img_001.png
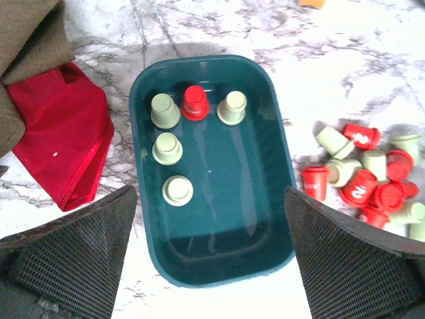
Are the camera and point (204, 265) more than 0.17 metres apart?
Yes
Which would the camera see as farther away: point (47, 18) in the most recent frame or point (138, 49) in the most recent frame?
Point (138, 49) in the most recent frame
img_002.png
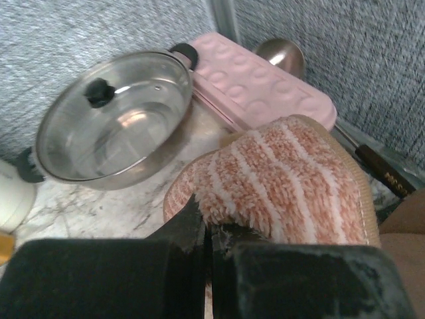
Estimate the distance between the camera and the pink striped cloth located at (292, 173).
0.100 metres
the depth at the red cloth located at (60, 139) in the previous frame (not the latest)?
0.307 metres
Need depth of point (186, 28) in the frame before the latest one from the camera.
0.366 metres
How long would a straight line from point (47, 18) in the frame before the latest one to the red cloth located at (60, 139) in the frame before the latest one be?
0.132 metres
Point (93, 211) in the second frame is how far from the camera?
0.410 metres
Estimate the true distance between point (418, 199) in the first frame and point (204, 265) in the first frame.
0.325 metres
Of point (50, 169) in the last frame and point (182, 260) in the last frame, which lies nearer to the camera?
Point (182, 260) in the last frame
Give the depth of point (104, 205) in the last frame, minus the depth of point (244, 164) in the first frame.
0.070 metres
